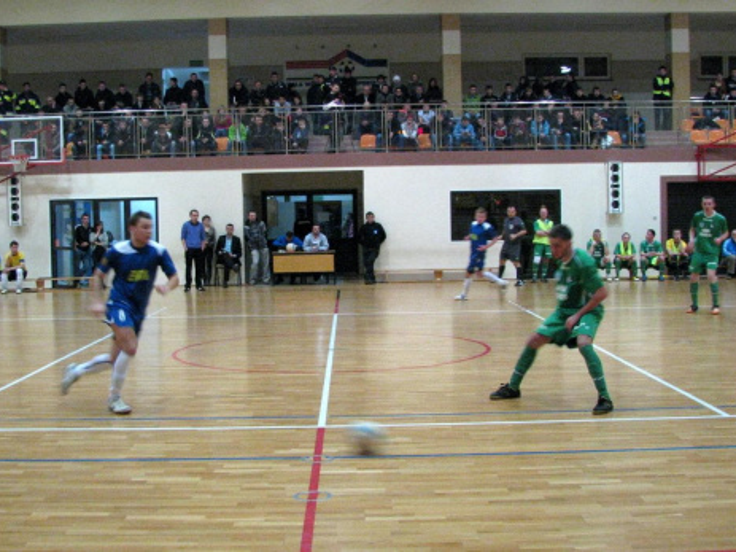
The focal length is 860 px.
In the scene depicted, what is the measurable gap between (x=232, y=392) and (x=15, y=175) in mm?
19421

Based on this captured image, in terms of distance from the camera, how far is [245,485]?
5.35m

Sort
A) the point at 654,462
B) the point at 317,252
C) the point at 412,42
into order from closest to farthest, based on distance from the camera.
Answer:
the point at 654,462 < the point at 317,252 < the point at 412,42

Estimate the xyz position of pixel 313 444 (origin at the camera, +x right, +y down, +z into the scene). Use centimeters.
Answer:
(-40, 124, 634)

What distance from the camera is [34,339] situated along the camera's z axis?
12.8 metres

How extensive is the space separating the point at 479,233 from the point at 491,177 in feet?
23.7

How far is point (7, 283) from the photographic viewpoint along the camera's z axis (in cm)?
2468

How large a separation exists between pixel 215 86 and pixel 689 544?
84.0 ft

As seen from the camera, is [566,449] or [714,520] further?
[566,449]

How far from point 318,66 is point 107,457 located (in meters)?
27.4

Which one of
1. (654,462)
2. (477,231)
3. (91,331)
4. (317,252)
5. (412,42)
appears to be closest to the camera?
(654,462)

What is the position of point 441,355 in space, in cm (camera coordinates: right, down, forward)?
(90, 98, 1065)

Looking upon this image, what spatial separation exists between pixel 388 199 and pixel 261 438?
19286mm

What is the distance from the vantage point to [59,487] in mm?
5315

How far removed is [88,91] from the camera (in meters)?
26.8

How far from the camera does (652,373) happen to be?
916cm

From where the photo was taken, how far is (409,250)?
84.3ft

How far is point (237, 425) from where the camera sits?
7.01 m

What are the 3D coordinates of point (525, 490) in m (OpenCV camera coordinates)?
(0.94, 1.29, 5.21)

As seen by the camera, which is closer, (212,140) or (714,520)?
(714,520)

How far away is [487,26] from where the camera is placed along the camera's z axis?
3075 cm

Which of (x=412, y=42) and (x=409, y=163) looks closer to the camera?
(x=409, y=163)

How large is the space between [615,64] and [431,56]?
22.4ft
